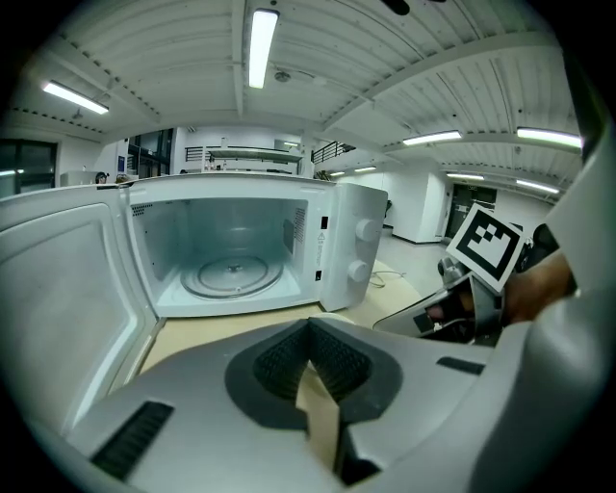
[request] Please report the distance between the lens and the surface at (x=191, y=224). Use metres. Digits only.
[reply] 0.373
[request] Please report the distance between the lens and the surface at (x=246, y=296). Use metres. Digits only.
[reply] 0.261
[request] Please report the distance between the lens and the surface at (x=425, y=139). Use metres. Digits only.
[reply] 1.960
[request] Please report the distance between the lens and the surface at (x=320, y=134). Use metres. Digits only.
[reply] 3.125
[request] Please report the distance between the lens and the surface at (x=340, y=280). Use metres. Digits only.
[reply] 0.263
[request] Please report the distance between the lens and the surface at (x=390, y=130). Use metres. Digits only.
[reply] 2.696
